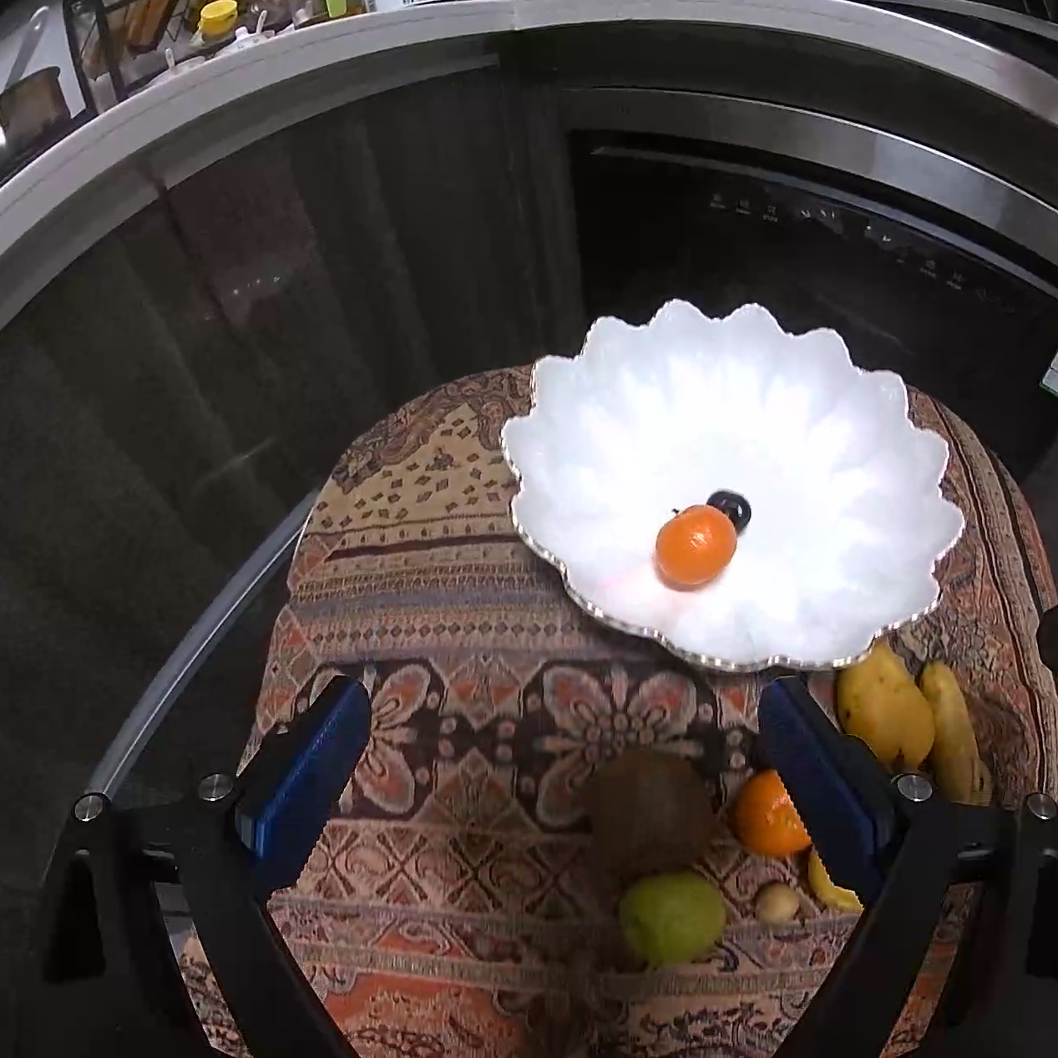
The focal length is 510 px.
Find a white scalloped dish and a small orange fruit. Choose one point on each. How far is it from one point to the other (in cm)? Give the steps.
White scalloped dish: at (684, 407), depth ≈ 36.3 cm
Small orange fruit: at (697, 543), depth ≈ 27.0 cm
Gap across the image ≈ 10.1 cm
Depth gap = 36.3 - 27.0 = 9.3 cm
Total distance = √(gap across the image² + depth gap²) = √(10.1² + 9.3²) = 13.7 cm
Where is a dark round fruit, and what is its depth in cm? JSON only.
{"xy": [735, 505], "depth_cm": 29.7}
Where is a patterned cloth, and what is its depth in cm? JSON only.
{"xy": [447, 916], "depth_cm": 20.5}
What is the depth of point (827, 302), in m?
0.430
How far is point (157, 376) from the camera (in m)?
0.261
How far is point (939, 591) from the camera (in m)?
0.210
